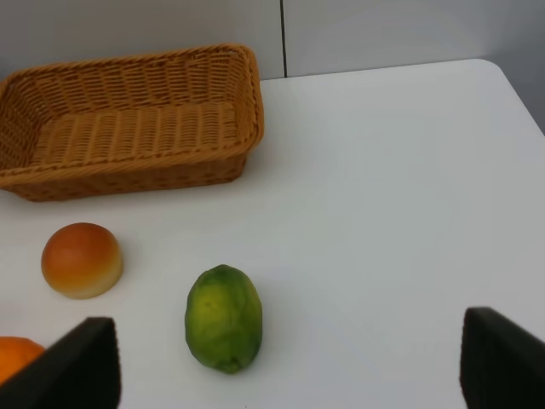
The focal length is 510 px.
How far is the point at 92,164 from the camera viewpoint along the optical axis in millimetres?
488

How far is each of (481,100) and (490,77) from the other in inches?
1.98

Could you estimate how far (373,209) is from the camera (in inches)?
19.94

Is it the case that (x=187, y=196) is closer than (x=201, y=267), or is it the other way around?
(x=201, y=267)

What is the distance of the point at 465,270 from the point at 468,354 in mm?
356

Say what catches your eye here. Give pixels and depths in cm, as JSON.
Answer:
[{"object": "lime", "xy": [225, 316], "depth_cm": 36.9}]

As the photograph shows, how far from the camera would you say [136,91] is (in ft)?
2.07

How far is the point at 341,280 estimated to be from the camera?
0.45m

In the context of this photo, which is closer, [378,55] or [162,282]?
[162,282]

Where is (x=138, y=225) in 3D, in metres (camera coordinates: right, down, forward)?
(-0.134, 0.017, 0.519)

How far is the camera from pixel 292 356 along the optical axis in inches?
15.95

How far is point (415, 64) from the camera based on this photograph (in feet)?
2.22

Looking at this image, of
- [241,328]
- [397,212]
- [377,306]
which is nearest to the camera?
[241,328]

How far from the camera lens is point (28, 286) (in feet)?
1.57

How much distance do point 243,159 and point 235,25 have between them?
199mm

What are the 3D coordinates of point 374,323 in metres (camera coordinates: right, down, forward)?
(0.084, 0.094, 0.419)

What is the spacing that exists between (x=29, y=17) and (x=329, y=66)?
365 millimetres

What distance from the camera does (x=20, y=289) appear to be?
47.7 cm
